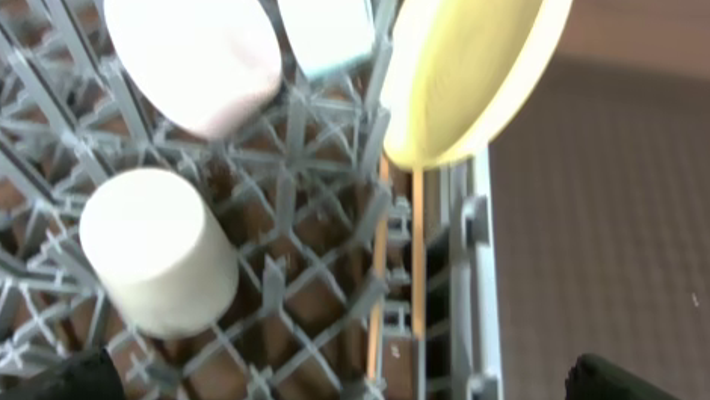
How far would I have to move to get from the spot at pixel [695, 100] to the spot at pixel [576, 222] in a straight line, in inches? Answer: roughly 7.9 in
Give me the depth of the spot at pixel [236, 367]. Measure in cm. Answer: roughly 30.2 cm
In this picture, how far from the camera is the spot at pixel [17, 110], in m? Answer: roughly 0.339 m
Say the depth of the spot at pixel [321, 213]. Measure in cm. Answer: roughly 35.0 cm
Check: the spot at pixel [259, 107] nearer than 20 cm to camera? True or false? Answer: false
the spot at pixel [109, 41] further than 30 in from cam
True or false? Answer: false
